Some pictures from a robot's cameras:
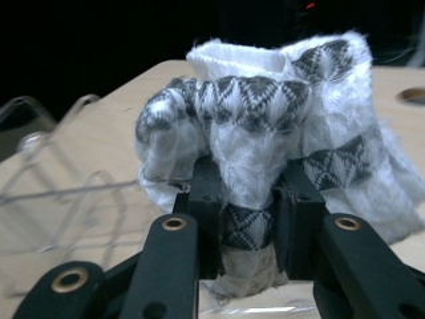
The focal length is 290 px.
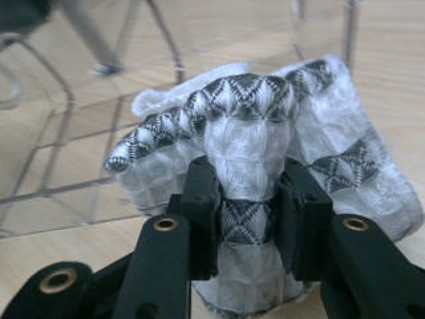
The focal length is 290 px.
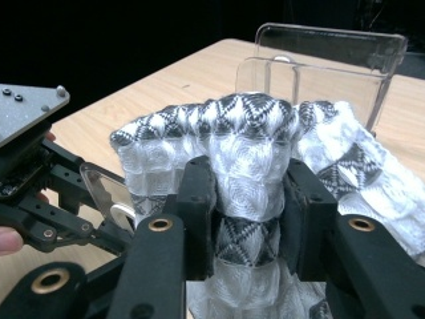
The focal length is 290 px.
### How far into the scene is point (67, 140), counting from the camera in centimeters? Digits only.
46.3

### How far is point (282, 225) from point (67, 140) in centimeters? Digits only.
45.6

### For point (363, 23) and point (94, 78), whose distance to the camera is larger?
point (363, 23)

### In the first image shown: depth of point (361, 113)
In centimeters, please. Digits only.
8.4

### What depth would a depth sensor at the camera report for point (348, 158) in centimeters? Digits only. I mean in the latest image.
9.6

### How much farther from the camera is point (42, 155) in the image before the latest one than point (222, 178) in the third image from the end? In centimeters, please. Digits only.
16.6

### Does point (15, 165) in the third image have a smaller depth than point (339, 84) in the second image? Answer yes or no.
No.

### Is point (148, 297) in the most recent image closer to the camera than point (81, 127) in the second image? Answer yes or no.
Yes.

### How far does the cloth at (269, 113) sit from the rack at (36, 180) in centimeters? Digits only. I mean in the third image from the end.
44.7

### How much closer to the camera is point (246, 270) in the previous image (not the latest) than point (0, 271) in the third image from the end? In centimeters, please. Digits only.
21.8

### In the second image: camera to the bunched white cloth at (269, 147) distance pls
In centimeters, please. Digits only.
7.5

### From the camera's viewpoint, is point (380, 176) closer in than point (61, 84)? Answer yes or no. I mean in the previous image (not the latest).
Yes.

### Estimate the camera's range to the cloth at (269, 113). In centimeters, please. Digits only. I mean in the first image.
7.6

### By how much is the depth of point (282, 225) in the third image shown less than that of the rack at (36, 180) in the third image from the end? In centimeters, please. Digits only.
34.0

